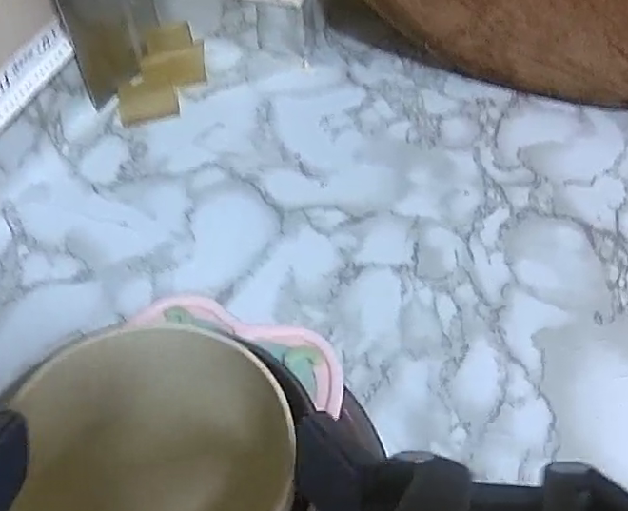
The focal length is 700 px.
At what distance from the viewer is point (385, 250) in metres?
0.414

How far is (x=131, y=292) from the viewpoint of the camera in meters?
0.398

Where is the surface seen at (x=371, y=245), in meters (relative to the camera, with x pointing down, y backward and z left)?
(-0.006, -0.416, -0.034)

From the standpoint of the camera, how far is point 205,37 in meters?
0.540

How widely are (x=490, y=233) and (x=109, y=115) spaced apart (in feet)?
0.935

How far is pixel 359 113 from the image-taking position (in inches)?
19.45

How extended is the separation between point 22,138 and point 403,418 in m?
0.307

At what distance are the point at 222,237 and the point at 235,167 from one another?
62 millimetres

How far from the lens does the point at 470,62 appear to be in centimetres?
49.7

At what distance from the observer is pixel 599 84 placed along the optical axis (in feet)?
1.553

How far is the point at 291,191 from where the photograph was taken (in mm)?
446

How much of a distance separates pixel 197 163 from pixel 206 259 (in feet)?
0.279

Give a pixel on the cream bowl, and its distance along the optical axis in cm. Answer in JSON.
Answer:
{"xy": [151, 468], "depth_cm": 26.7}

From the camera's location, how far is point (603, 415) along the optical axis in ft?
1.117

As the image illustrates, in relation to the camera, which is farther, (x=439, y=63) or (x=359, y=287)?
(x=439, y=63)

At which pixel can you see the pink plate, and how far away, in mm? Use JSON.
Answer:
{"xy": [308, 363], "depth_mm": 280}

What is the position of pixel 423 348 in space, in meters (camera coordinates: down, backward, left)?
(0.048, -0.370, -0.059)

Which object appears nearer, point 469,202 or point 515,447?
point 515,447

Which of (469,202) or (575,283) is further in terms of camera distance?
(469,202)
